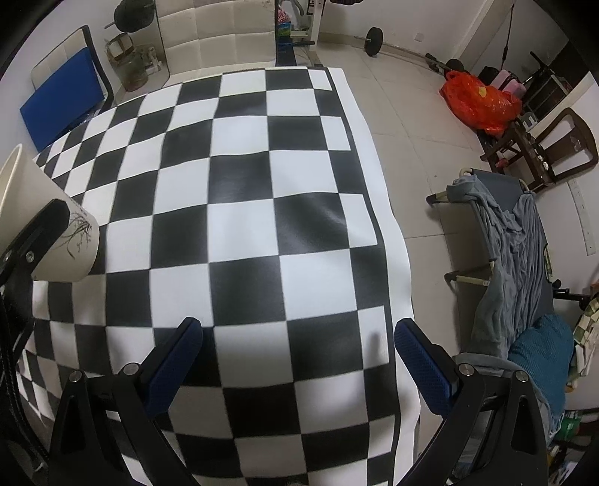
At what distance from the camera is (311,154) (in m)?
0.15

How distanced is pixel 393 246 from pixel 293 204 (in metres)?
0.07

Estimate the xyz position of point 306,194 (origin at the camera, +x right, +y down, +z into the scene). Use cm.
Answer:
(0.5, -3.7, 14.1)

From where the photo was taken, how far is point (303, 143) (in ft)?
0.49

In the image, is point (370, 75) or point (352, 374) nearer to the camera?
point (352, 374)

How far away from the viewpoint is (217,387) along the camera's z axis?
11.1 centimetres

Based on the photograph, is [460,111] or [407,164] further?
[460,111]

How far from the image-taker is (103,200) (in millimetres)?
129

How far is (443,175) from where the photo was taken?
3.467ft

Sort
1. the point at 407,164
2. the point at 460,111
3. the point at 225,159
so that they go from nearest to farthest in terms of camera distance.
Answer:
the point at 225,159
the point at 407,164
the point at 460,111

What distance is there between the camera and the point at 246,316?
4.82 inches

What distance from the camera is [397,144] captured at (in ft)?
3.50

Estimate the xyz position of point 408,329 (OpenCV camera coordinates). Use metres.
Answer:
(0.051, 0.035, 0.095)

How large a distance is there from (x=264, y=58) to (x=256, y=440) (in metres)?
0.90

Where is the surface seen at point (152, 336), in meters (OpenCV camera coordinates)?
(-0.088, 0.050, 0.114)

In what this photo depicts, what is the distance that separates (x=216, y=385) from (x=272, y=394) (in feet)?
0.11

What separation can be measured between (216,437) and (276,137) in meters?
0.20

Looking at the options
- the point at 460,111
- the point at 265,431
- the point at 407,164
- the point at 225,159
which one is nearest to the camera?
the point at 265,431

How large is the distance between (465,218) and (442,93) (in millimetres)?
1197

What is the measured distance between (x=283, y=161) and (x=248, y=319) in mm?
102

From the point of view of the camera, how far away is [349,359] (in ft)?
0.40

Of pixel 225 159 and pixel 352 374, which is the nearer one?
pixel 352 374

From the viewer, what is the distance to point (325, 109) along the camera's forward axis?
0.16 metres
